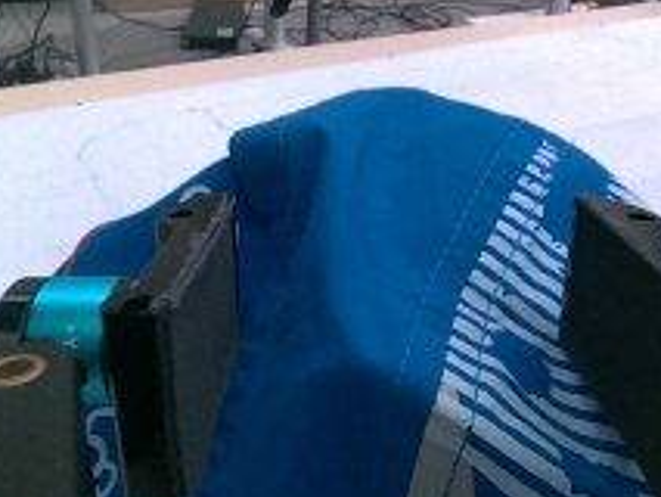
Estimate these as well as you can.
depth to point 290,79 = 391mm
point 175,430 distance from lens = 75mm
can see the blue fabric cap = 1
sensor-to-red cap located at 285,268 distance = not visible
